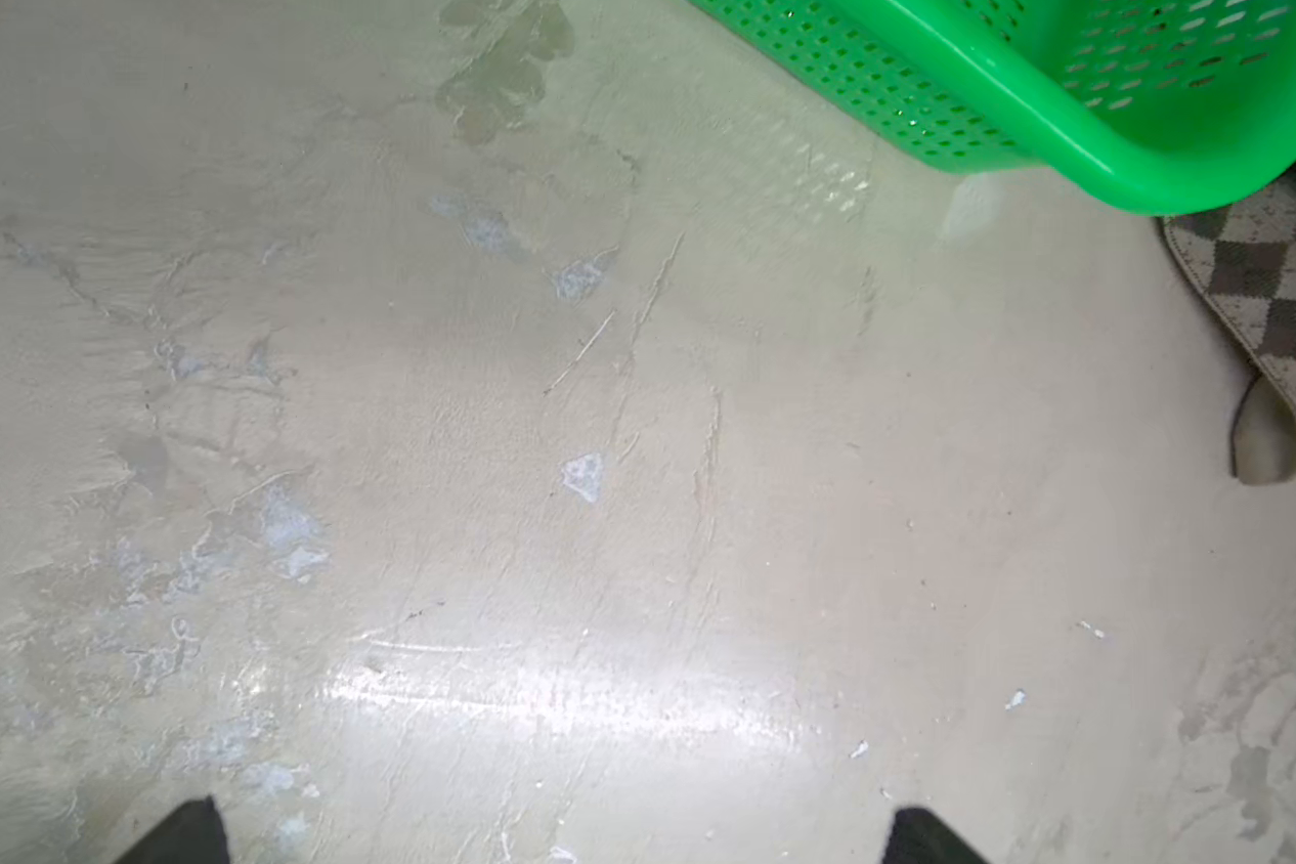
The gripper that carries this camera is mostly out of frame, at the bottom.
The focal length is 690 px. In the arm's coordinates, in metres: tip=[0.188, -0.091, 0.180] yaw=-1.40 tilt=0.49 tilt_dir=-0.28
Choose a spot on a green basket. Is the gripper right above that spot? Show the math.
Green basket: pixel (1141, 51)
Going straight down, the gripper lands at: (475, 584)
Gap right in the picture ≈ 0.241 m
Gap up in the picture ≈ 0.183 m
Picture right, in the arm's axes = (cos(yaw), sin(yaw)) = (cos(-1.40), sin(-1.40)) = (0.170, -0.985)
Picture up, in the arm's axes = (-sin(yaw), cos(yaw)) = (0.985, 0.170)
Move = gap right * picture right + gap up * picture up = 0.241 * (0.170, -0.985) + 0.183 * (0.985, 0.170) = (0.221, -0.206) m
Target = tip + move = (0.188, -0.091) + (0.221, -0.206) = (0.409, -0.297) m
Length of the move = sqrt(0.221^2 + (-0.206)^2) = 0.302 m
Lined up (within 0.02 m)? 0.302 >= 0.02, so no
